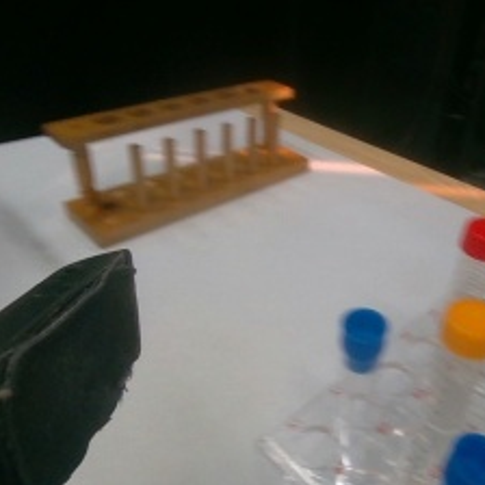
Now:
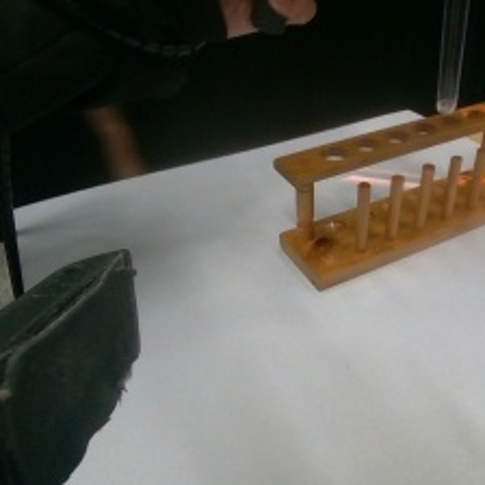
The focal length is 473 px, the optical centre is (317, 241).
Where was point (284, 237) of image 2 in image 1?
[67, 204]
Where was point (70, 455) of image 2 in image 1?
on the gripper
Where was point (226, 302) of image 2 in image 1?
[2, 265]
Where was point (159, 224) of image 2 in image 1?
out of view
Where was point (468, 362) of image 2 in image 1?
[232, 290]
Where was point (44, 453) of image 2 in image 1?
on the gripper
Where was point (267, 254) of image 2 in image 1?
[53, 222]
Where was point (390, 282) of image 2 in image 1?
[172, 236]
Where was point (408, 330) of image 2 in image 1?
[182, 271]
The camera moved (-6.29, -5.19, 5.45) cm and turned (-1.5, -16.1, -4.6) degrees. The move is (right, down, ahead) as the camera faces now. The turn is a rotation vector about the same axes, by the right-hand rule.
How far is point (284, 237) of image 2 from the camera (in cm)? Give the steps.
Same point in image 1: (67, 204)
Lens distortion: small
Without the rotation = (67, 204) rotated by (1.5, 16.1, 4.6) degrees = (222, 183)
Parallax in x = 222 - 284 = -62 px
Pixels from centre = 222 - 317 = -95 px
Depth = (focal length * move right - pixels from centre * move ahead) / parallax = (473 * (-6.29) - (-95) * 5.45) / (-62) = (-2975.17 - (-517.75)) / (-62) = -2457.42 / (-62) = 39.6 cm
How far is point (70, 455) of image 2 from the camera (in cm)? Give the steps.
Same point in image 1: it moves with the camera, so can't triangulate
Depth ≈ 6.8 cm
